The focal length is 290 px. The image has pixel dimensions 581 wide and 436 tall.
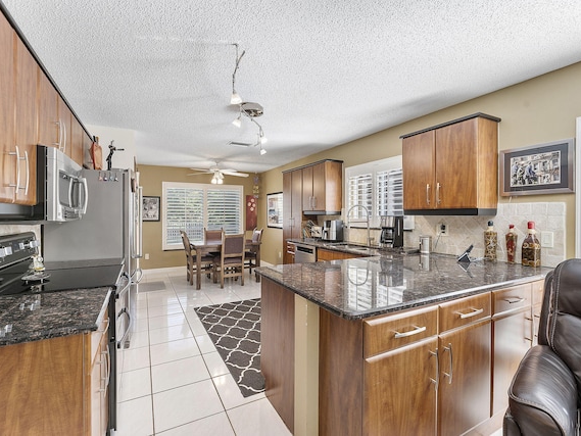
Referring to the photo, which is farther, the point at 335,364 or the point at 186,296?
the point at 186,296

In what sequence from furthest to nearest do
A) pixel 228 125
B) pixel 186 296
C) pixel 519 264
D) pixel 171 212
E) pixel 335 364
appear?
pixel 171 212
pixel 186 296
pixel 228 125
pixel 519 264
pixel 335 364

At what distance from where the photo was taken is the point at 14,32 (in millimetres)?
1257

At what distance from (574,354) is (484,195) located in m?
1.46

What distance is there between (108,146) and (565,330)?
14.6 feet

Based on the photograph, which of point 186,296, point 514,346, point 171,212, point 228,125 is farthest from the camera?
point 171,212

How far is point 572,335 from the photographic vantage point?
1336 millimetres

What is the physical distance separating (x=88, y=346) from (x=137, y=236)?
8.31 feet

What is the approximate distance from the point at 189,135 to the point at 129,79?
1.66 m

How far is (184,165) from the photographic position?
257 inches

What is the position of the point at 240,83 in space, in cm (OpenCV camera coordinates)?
(-43, -116, 247)

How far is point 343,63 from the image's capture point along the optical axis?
2.16 meters

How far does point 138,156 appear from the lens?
545cm

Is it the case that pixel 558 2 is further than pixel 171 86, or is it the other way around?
pixel 171 86

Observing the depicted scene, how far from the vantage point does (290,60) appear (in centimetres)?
212

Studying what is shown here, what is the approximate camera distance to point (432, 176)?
108 inches

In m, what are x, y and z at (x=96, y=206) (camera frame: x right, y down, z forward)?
(-1.69, -0.10, 2.49)

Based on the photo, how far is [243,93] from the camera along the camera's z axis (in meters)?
2.67

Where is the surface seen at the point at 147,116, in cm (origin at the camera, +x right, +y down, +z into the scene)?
(-164, -116, 329)

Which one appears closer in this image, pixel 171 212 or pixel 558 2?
pixel 558 2

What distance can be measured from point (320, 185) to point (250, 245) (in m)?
1.94

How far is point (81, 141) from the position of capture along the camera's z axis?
270 centimetres

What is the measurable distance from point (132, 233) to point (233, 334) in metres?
1.49
